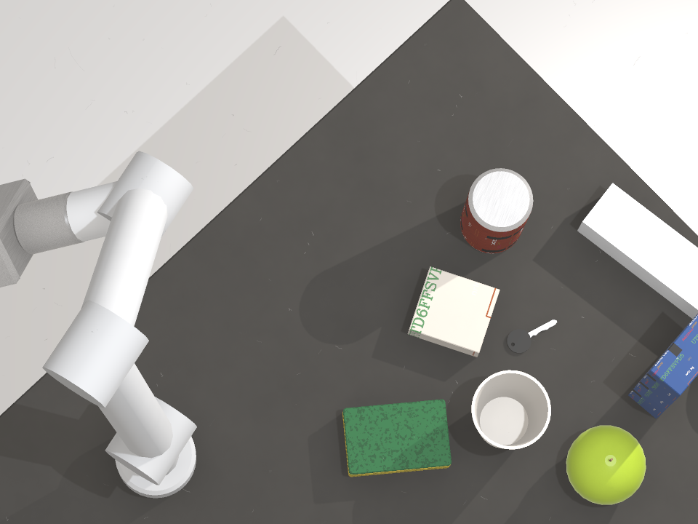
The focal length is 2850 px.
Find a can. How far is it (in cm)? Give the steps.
Pixel: (496, 210)
Edges: (467, 197), (524, 224)
Apparent span = √((524 - 467)² + (224 - 197)²) = 63 px
Actual span ≈ 6.4 cm
Distance = focal length · actual span / apparent span = 2850 · 6.4 / 63 = 289.5 cm
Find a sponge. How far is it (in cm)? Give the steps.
Pixel: (396, 437)
Edges: (345, 442), (447, 433)
Apparent span = √((447 - 345)² + (442 - 433)²) = 102 px
Actual span ≈ 10.6 cm
Distance = focal length · actual span / apparent span = 2850 · 10.6 / 102 = 296.2 cm
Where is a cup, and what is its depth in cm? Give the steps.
Pixel: (511, 410)
Edges: (472, 409), (550, 409)
Apparent span = 550 - 472 = 78 px
Actual span ≈ 8.2 cm
Distance = focal length · actual span / apparent span = 2850 · 8.2 / 78 = 299.6 cm
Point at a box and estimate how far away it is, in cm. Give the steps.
Pixel: (454, 311)
Edges: (418, 300), (488, 323)
Apparent span = √((488 - 418)² + (323 - 300)²) = 74 px
Actual span ≈ 7.6 cm
Distance = focal length · actual span / apparent span = 2850 · 7.6 / 74 = 292.7 cm
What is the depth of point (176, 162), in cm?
385.0
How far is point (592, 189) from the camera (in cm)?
301.5
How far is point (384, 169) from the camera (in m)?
3.011
